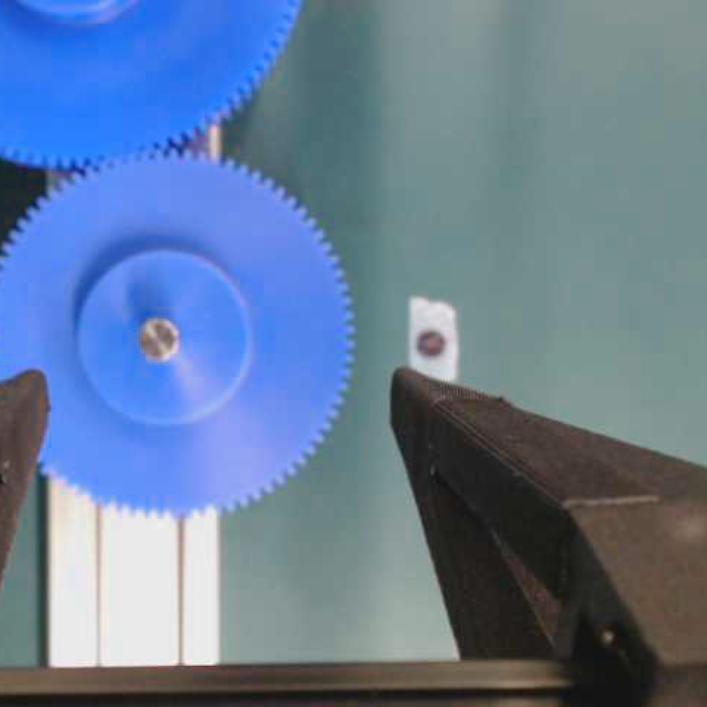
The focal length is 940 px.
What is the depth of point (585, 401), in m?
0.37
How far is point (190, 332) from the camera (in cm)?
30.5
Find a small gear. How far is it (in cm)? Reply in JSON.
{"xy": [173, 293], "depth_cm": 30.5}
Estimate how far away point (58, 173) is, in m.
0.34
